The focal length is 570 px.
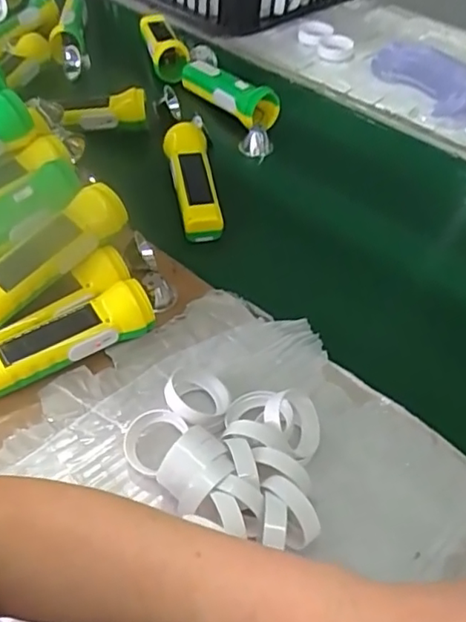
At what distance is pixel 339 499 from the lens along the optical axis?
1.413 feet

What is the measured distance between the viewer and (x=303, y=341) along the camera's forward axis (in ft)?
1.77

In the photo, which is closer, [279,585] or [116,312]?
[279,585]

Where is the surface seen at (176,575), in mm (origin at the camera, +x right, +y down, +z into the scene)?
(-26, 122, 247)

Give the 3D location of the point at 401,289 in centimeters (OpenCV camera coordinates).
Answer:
(18.0, -1.8, 65.7)

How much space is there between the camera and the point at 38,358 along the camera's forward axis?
47.2cm

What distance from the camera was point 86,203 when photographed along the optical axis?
540 mm

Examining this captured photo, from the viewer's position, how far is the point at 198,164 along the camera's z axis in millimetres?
721

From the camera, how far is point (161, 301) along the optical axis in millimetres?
572

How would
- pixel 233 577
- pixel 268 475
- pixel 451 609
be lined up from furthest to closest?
pixel 268 475
pixel 233 577
pixel 451 609

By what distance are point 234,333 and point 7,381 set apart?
213 mm

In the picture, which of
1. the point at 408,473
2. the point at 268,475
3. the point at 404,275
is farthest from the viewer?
the point at 404,275

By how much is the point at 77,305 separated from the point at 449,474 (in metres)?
0.34

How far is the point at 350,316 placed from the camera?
2.111ft

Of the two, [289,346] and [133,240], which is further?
[133,240]

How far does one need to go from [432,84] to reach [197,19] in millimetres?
418

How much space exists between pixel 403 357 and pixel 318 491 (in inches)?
9.97

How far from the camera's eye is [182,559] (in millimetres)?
253

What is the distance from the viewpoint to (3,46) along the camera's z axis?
35.47 inches

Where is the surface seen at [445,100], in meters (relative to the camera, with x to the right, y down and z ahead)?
(0.283, -0.276, 0.872)

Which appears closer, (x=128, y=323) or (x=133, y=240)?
(x=128, y=323)

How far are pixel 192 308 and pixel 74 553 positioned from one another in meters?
0.33

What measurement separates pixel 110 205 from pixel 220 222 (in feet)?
0.46
